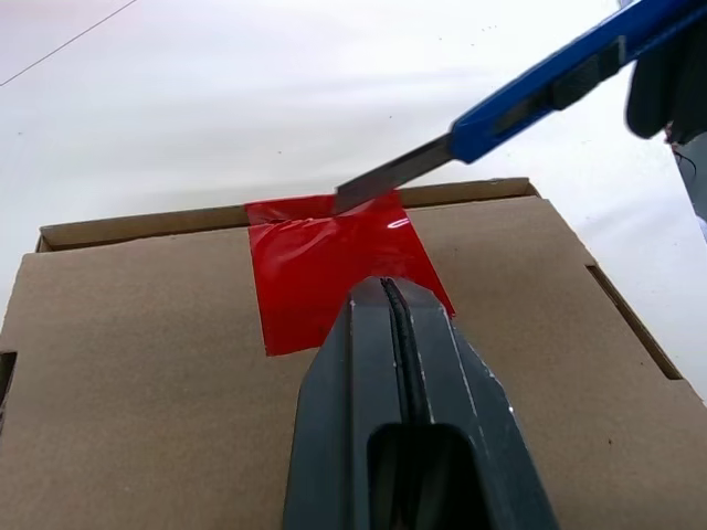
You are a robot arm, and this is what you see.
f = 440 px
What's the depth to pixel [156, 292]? Around 10.1 cm.
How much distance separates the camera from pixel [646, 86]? About 12.6 cm from the camera.
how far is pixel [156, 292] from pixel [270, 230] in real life Around 3.2 cm.
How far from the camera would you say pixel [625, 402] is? Roughly 9.6 cm from the viewpoint.
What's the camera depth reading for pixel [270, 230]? 11.6 cm from the camera.
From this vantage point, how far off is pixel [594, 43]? 10.1 cm from the camera.
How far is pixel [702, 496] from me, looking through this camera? About 8.5 cm from the camera.
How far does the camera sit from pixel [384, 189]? About 13.0 cm from the camera.
